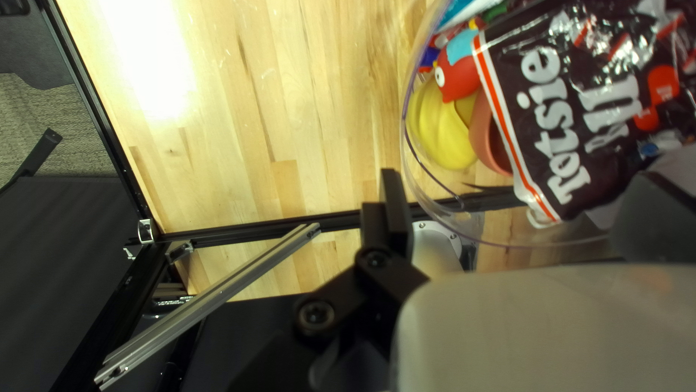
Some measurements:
Check which of pixel (48,115) and the brown candy bag seen at (594,79) is farther from the camera. -> pixel (48,115)
Can you tell how far pixel (230,141) is from the camera (cm)? -> approx. 50 cm
quick q: pixel (349,372) farther from cam than pixel (245,307)? True or false? -> false
Assess if pixel (626,305) is at a larger distance from the camera than pixel (368,238). True or false? -> false
